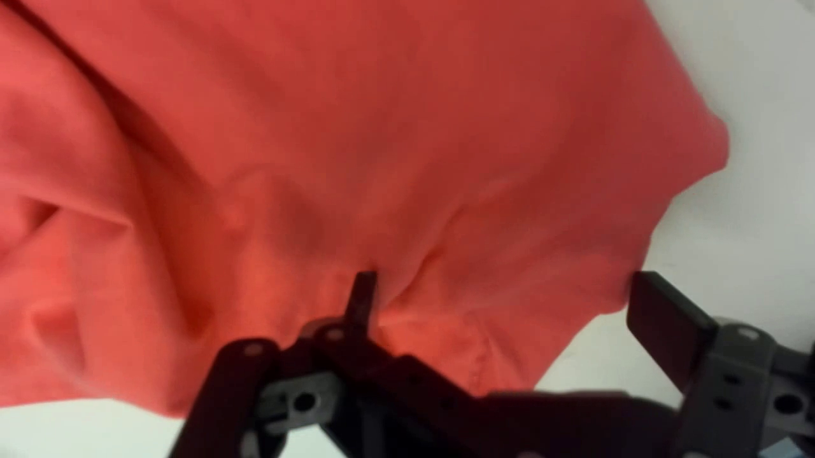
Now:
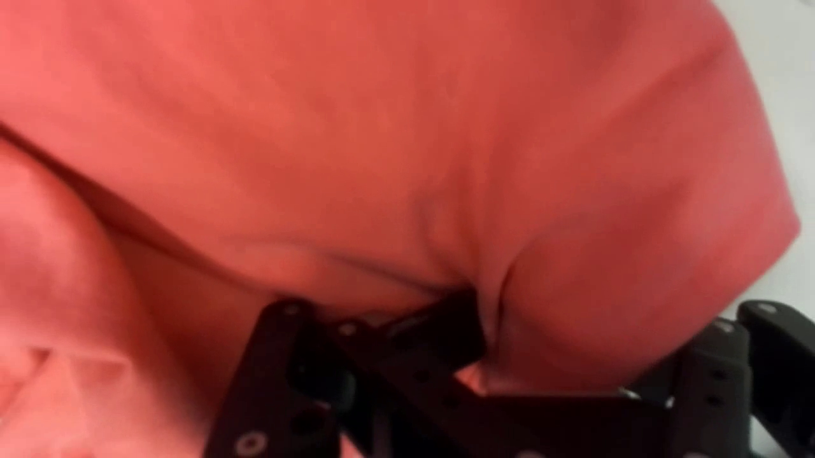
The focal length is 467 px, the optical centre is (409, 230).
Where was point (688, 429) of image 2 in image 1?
on the gripper
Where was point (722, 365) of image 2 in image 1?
on the gripper
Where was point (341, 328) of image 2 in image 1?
on the gripper
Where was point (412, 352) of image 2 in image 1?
on the gripper
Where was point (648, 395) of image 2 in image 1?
on the gripper
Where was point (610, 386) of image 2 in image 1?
on the gripper
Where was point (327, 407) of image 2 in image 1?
on the gripper
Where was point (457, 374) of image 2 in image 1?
on the gripper
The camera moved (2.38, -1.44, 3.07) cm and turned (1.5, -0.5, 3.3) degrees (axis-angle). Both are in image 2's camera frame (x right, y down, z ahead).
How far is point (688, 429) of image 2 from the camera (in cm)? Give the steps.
Match in image 1: it moves with the camera, so can't triangulate
Depth by eye ≈ 7.6 cm
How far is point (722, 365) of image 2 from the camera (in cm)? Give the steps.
Match in image 1: it moves with the camera, so can't triangulate
Depth by eye ≈ 9.6 cm
